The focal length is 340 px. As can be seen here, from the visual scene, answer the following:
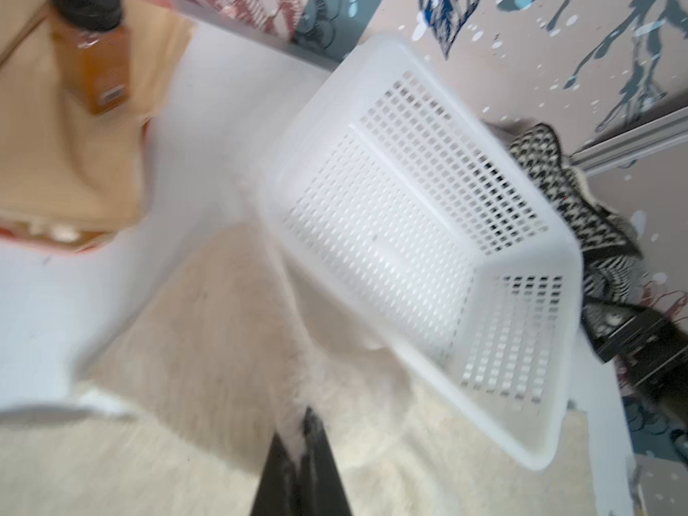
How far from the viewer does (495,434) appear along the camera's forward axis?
313 millimetres

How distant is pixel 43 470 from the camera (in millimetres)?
213

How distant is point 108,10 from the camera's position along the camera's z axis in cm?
19.3

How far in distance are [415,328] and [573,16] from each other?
44.6 cm

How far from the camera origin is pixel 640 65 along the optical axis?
0.591 metres

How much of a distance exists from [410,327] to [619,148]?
60.7cm

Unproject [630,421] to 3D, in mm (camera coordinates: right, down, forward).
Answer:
(498, 269, 697)

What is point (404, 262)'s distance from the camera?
1.438 ft

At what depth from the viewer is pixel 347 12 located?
1.393 feet

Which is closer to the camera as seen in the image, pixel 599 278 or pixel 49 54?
pixel 49 54

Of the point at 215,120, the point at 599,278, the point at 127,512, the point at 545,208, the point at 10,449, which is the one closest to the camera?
the point at 10,449

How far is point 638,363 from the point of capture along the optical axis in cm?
36.5

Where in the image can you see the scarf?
(206,321)

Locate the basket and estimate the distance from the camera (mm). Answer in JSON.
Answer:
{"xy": [416, 214], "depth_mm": 464}

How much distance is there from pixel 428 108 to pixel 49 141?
0.362m

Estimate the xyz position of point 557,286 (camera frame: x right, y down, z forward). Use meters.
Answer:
(0.248, 0.030, 0.446)

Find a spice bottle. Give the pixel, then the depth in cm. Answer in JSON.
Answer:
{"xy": [91, 47], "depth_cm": 20.2}

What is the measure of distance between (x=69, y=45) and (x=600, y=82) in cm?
74.1

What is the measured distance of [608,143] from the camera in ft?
2.382

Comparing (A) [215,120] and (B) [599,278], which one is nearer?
(A) [215,120]
